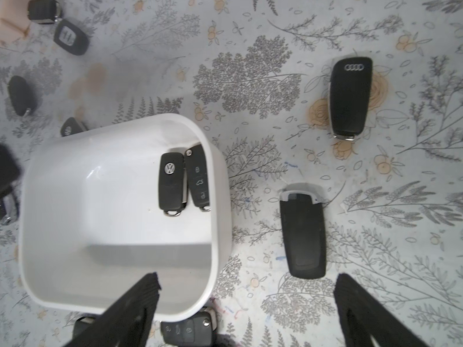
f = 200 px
Query: In gripper-forward terms, how far away is the Audi key near (x=349, y=97) from the tips in centimeters? A rough figure will do. Say it as you would aloud.
Result: twelve centimetres
Query: How far is the plain black key fob near (x=302, y=231) from where the picture was taken in centimeters? A rough figure will do. Say it as you would aloud.
Result: eighteen centimetres
Query: My hand camera: how far up or down to the Audi key near (x=349, y=97) from my aim in centimeters? A rough figure will do. Say it as you would aloud.
Result: up by seven centimetres
Query: Relative to the gripper, how far over to the left or right is the plain black key fob near (x=302, y=231) in centimeters? A rough figure will do. Say it as you would aloud.
Result: right by five centimetres
Query: teleop check: sideways distance from claw to the Audi key near (x=349, y=97) in centimeters? A rough figure will do. Say it as you would aloud.
Result: right by nine centimetres
